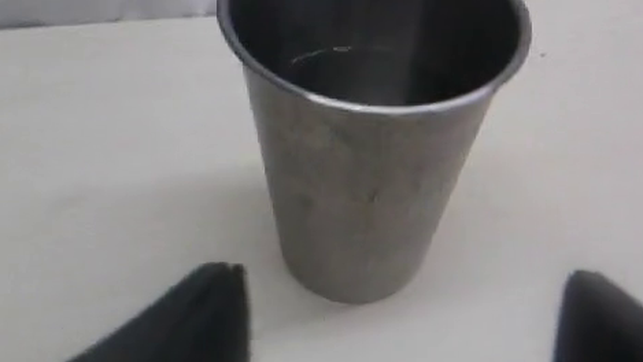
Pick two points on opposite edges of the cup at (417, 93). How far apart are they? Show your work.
Real span ~ 7.9 cm
Endpoints: (259, 138), (518, 66)
Apparent span = sqrt((518 - 259)**2 + (138 - 66)**2) = 269 px
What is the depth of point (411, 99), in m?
0.253
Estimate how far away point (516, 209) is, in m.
0.315
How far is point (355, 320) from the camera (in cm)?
26.7
